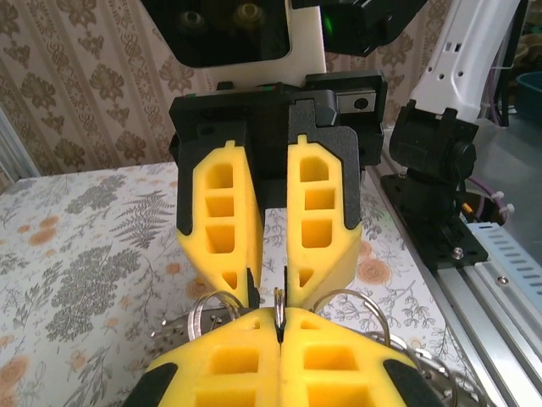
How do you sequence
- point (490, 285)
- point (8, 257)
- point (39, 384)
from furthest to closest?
point (8, 257) → point (490, 285) → point (39, 384)

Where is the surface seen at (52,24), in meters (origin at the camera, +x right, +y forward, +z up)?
(-0.396, 0.584, 0.321)

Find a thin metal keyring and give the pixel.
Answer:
(278, 298)

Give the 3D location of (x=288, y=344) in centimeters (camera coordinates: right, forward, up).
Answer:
(0.3, 7.0, -3.0)

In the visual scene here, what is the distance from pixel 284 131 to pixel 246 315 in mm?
86

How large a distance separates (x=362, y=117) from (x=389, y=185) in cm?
38.9

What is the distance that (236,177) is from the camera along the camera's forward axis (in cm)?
12.1

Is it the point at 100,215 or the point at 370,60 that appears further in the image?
the point at 370,60

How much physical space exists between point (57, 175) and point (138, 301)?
0.458 metres

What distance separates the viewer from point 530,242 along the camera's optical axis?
39.7 cm

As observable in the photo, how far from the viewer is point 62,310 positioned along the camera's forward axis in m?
0.386

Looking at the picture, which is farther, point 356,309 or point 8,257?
point 8,257

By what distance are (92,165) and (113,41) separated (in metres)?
0.284

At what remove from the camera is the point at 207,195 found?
11.9 centimetres

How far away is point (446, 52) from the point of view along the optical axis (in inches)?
13.43

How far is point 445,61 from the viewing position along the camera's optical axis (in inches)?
13.50

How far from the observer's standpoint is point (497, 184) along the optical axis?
50.1cm

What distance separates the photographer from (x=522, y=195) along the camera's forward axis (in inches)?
18.53
